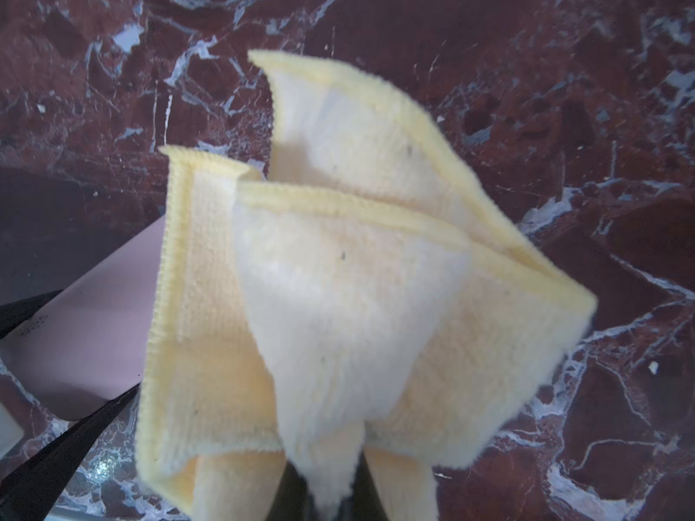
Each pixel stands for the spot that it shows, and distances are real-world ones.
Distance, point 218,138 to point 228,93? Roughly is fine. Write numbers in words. twenty-seven millimetres
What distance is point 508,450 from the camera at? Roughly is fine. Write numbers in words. two hundred nine millimetres
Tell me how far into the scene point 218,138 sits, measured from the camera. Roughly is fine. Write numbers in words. one hundred ninety millimetres
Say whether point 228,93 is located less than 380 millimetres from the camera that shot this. yes
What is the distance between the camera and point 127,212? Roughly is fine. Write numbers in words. one hundred ninety-five millimetres
